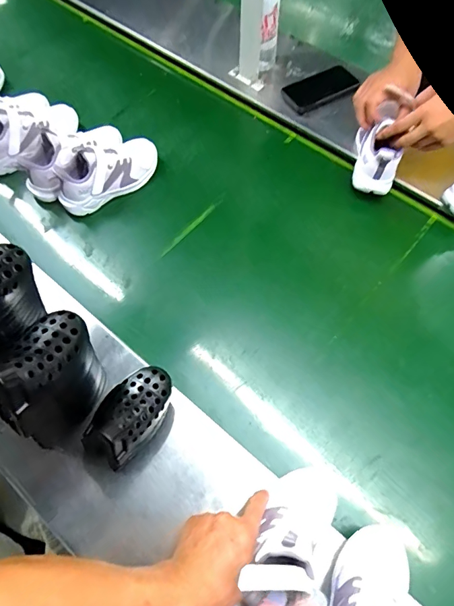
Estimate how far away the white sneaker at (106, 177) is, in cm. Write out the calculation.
Edge pixels: (55, 168), (157, 168)
True span across the view: about 19.2 cm
Span in the image = 157 - 55 = 102 px
Focal length: about 410 px
Depth = focal length * true span / span in the image = 410 * 19.2 / 102 = 77.2 cm
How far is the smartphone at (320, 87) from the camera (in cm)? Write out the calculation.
Edge pixels: (286, 103), (353, 74)
True span across the view: about 15.5 cm
Span in the image = sqrt((353 - 286)^2 + (103 - 74)^2) = 73 px
Depth = focal length * true span / span in the image = 410 * 15.5 / 73 = 87.1 cm
